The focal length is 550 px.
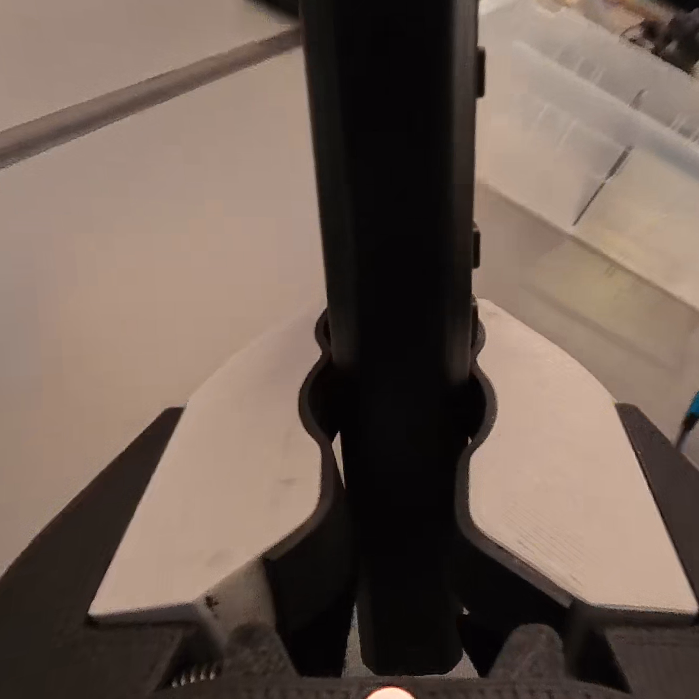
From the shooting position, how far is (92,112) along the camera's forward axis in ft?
1.127

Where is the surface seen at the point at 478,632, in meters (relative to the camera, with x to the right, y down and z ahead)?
(0.047, 0.100, 0.190)

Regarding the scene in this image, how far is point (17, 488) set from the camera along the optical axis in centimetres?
19.1

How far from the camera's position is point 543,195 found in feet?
1.399

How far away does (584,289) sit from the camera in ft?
1.246

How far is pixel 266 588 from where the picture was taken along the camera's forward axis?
6.8cm

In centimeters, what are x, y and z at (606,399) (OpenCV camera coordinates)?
(4.5, 0.8, 9.0)

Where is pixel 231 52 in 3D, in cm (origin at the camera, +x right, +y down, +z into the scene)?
(-9.0, -24.2, 45.5)

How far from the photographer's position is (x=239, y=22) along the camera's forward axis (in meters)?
0.500

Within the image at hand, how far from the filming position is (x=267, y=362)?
0.347 feet

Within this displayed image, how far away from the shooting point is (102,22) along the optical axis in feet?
1.380

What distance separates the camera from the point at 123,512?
7.9cm
